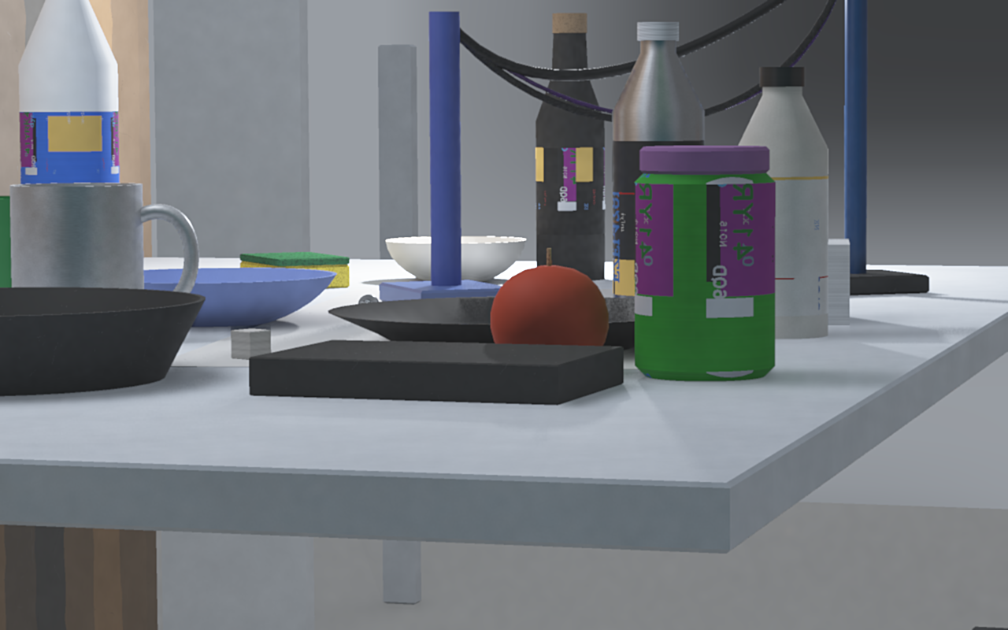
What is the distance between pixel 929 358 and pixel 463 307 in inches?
13.64

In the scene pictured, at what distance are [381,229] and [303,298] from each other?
3249 millimetres

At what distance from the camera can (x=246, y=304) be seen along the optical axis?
1976 mm

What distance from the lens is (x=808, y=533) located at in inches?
241.04

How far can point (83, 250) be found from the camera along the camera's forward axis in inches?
72.39

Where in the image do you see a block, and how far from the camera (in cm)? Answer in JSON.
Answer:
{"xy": [250, 342], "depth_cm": 174.9}

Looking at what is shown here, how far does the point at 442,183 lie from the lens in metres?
2.189

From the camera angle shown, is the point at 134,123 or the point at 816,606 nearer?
the point at 134,123

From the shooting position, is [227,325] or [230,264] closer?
[227,325]

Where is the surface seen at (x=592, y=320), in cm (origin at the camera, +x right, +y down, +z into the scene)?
(5.0, 0.3, 162.5)

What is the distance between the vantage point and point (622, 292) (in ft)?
6.828

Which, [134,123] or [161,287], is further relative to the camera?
[134,123]

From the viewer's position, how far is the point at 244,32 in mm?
4493

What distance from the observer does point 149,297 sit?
5.650 ft

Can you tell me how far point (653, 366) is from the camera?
5.274 feet

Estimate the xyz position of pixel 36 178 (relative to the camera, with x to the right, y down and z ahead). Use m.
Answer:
(-0.359, -0.105, 2.208)

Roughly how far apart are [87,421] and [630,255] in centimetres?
72.0

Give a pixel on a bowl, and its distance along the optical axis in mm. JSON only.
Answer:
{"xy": [475, 256], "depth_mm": 2442}

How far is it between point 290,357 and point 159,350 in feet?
0.325
